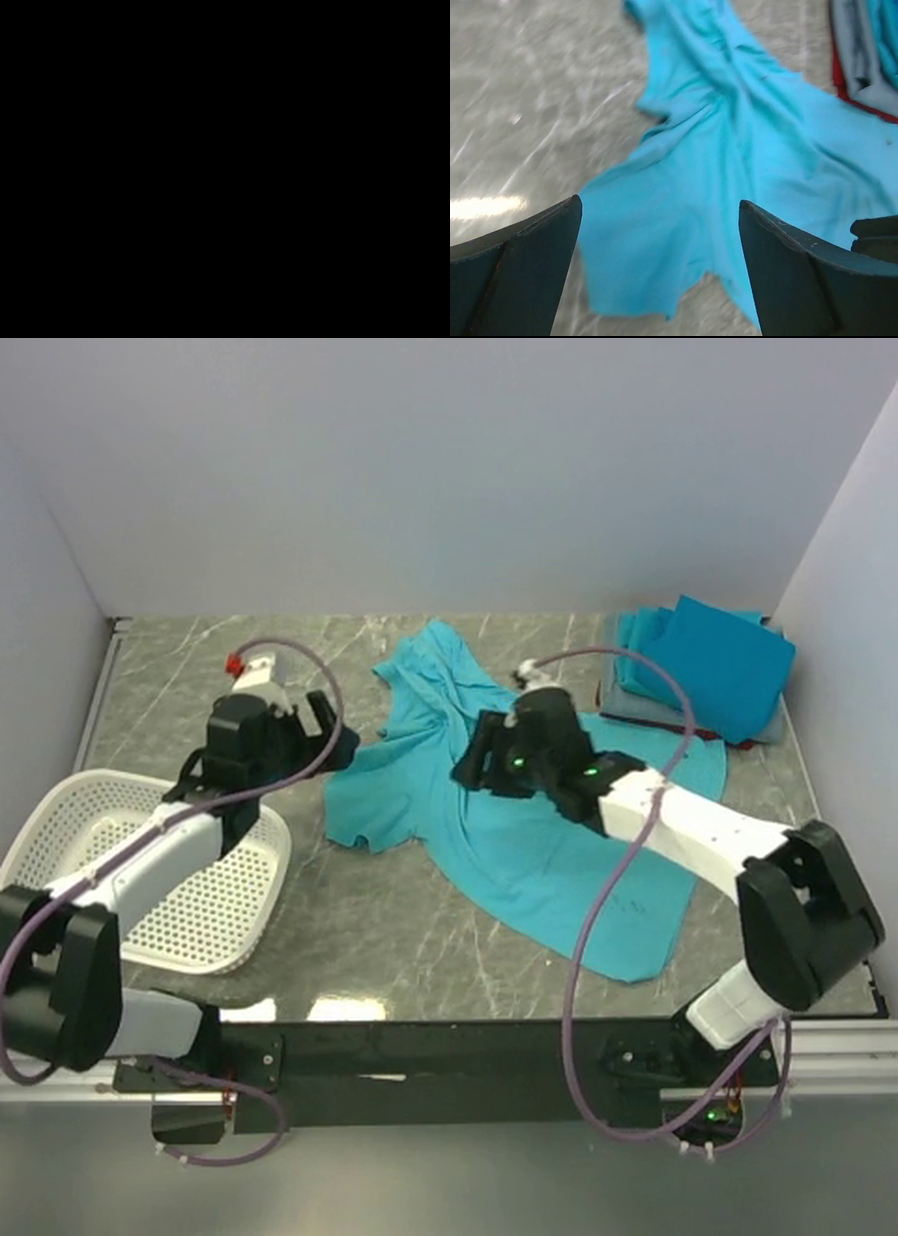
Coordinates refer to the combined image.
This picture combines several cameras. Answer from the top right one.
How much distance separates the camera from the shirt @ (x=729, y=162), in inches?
Roughly 13.2 in.
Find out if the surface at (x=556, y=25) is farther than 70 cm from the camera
Nope
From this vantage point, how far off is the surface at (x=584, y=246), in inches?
It's 9.9 in away.
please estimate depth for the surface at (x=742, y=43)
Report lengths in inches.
The depth is 14.8 in.
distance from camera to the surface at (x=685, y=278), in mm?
Around 290 mm.
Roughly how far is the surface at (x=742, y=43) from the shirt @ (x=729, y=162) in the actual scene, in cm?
Estimated: 16.4 cm.
